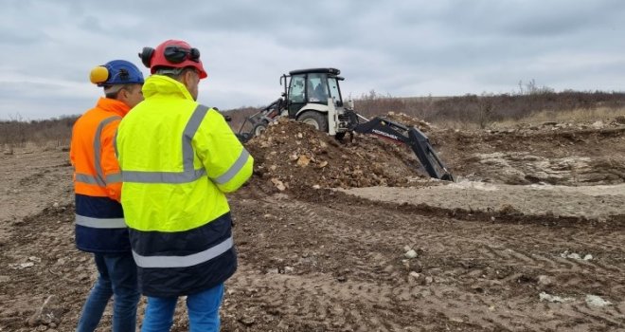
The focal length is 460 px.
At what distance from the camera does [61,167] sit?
13.7 meters

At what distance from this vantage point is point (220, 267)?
2193 millimetres

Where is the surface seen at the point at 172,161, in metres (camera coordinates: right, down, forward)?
(-0.62, -0.02, 2.07)

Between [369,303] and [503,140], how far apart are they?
12.9 meters

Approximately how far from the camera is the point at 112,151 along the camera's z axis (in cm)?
243

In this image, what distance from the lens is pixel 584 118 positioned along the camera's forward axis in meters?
23.8

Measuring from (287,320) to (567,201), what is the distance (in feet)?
18.6

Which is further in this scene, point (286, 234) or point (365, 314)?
point (286, 234)

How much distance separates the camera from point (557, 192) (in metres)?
8.17

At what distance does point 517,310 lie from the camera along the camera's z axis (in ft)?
12.4

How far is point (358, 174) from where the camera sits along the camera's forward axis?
10109 mm

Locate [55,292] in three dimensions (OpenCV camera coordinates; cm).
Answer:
(-244, 120, 440)

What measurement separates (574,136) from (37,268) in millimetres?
15102

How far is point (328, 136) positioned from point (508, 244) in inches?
264

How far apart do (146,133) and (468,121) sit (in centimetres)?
2604

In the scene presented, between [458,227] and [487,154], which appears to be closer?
[458,227]

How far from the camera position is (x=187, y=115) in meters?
2.09

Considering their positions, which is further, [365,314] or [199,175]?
[365,314]

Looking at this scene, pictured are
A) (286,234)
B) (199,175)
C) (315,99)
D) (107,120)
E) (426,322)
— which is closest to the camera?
(199,175)

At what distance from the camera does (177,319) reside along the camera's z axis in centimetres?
365

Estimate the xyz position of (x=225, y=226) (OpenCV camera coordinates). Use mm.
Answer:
(-417, 289, 2227)

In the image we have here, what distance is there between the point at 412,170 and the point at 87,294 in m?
9.81

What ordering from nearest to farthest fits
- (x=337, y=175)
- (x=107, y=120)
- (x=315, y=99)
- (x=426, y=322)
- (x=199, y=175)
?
(x=199, y=175) → (x=107, y=120) → (x=426, y=322) → (x=337, y=175) → (x=315, y=99)
